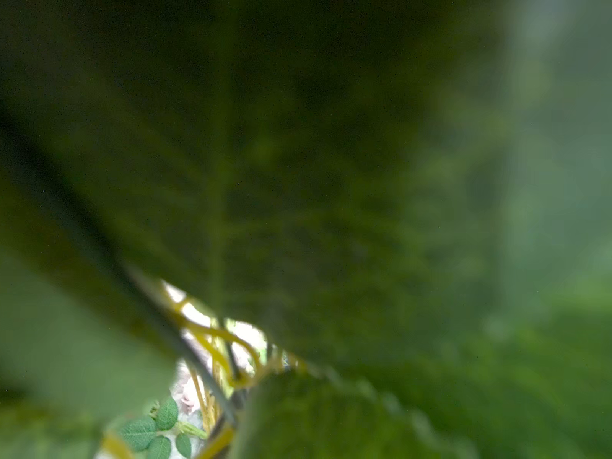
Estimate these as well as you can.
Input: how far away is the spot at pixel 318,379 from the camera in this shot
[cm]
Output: Approx. 6.3 centimeters
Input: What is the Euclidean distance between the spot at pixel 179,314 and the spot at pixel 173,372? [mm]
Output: Approx. 22 millimeters
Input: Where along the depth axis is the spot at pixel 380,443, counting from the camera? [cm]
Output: Approx. 5.8 centimeters
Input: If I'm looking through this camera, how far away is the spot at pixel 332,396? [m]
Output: Approx. 0.062 meters
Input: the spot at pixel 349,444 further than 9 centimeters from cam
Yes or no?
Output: No
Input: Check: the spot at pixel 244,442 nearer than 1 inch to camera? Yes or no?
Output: No
